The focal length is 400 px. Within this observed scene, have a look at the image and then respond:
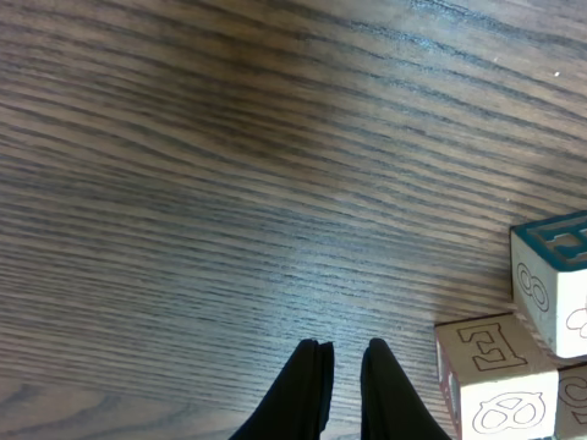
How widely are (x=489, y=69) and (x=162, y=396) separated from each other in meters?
0.165

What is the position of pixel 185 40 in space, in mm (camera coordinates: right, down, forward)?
(-29, -48, 110)

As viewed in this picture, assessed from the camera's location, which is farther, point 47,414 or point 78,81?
point 47,414

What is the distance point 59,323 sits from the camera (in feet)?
0.492

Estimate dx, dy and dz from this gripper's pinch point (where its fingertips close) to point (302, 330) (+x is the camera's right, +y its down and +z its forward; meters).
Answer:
(-0.005, 0.007, 0.052)

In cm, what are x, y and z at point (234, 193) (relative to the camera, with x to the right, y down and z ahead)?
(-1.8, -0.8, 12.6)

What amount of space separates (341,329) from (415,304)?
0.028 meters

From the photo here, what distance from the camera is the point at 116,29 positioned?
0.362ft

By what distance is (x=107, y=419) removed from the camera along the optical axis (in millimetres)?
169

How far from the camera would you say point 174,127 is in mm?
120

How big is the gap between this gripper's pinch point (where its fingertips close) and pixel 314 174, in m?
0.055

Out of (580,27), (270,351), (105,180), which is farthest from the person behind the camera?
(270,351)

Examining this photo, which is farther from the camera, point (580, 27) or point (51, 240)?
point (51, 240)

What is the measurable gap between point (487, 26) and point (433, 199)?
0.051 meters

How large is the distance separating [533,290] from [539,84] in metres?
0.062

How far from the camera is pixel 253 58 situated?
0.110 meters

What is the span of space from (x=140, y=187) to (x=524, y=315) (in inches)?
5.22

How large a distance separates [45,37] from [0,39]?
0.012 metres

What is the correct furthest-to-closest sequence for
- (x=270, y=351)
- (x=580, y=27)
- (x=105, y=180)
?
1. (x=270, y=351)
2. (x=105, y=180)
3. (x=580, y=27)

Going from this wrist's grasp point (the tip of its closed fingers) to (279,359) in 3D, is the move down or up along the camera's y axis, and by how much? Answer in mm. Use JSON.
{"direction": "down", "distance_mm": 19}

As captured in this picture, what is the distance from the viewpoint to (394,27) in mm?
105

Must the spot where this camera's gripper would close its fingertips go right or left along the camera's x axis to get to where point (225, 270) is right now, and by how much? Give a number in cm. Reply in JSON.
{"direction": "left", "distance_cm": 3.1}

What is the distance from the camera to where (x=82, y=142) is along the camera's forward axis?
0.403ft

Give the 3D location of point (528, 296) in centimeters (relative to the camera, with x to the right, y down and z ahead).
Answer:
(7.6, 2.5, 12.1)

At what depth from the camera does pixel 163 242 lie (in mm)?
135

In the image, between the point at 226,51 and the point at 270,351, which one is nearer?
the point at 226,51

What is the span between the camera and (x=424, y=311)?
0.140 meters
